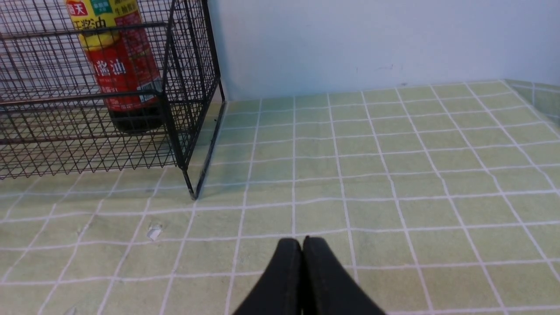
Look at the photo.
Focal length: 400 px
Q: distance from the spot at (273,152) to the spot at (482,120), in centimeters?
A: Roughly 26.3cm in a straight line.
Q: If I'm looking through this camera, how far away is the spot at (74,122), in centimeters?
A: 56.4cm.
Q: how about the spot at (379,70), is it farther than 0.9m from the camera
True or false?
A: false
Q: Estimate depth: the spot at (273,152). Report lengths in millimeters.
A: Somewhere near 469mm.
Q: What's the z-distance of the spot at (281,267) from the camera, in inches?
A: Somewhere near 3.7in.
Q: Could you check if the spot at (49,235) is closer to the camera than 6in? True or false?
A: false
